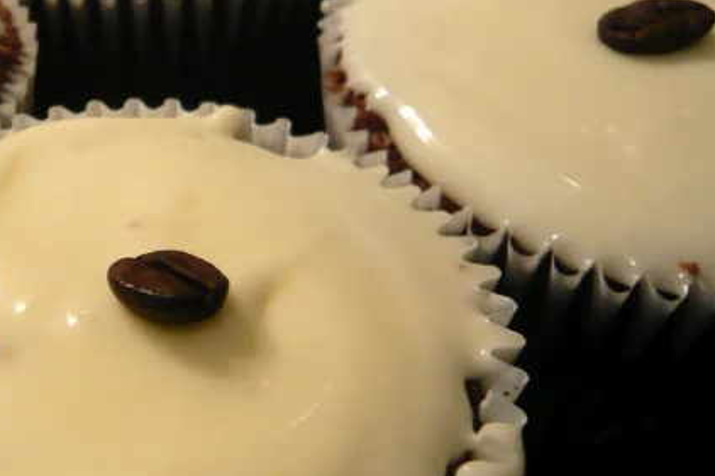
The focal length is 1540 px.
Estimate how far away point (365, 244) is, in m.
0.150
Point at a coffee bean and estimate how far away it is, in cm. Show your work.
Position in the image: (656, 26)
Edges: (598, 33), (714, 17)
Span in the image = sqrt((714 - 598)^2 + (33 - 17)^2) = 117 px
Real span: about 1.3 cm
Distance = focal length * real span / span in the image = 1540 * 1.3 / 117 = 17.1 cm
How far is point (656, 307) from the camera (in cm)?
15.8
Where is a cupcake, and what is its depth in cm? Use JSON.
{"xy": [143, 414], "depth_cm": 13.5}
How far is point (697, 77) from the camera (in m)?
0.169
